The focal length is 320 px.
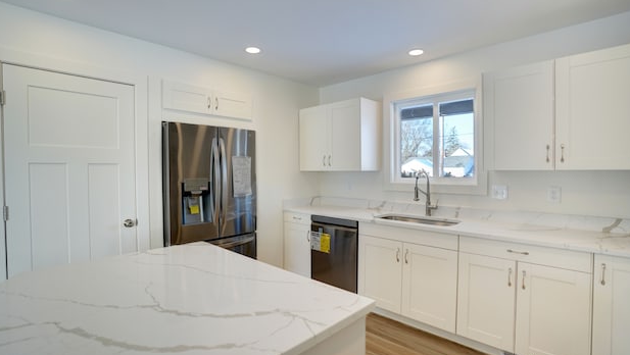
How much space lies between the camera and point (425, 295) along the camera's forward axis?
2.61m

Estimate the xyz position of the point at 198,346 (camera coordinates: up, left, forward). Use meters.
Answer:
(-0.45, 0.31, 0.85)

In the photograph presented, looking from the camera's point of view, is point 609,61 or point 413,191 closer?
point 609,61

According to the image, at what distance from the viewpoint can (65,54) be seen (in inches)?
92.1

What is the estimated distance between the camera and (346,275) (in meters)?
3.16

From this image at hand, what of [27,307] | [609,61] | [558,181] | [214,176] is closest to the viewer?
[27,307]

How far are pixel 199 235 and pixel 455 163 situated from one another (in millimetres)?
2516

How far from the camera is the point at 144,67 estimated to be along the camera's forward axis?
2.73m

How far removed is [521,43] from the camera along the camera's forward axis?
264 cm

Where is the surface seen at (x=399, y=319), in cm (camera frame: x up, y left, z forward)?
(-127, -76, 285)

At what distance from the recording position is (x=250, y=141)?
3372mm

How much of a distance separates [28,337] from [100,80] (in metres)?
2.17

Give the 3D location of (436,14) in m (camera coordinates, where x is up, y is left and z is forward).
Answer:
(1.14, -0.85, 2.23)

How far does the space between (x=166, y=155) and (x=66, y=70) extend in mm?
893

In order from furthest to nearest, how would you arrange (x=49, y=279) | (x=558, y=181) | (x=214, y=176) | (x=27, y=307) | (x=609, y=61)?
(x=214, y=176) > (x=558, y=181) > (x=609, y=61) > (x=49, y=279) > (x=27, y=307)

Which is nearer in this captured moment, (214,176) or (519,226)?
(519,226)

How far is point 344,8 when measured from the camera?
2165 mm

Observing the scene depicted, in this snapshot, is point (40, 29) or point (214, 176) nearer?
point (40, 29)

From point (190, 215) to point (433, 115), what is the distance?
2550mm

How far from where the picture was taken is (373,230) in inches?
116

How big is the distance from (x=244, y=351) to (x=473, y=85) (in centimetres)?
291

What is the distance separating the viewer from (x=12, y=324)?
3.17ft

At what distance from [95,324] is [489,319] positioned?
2.40m
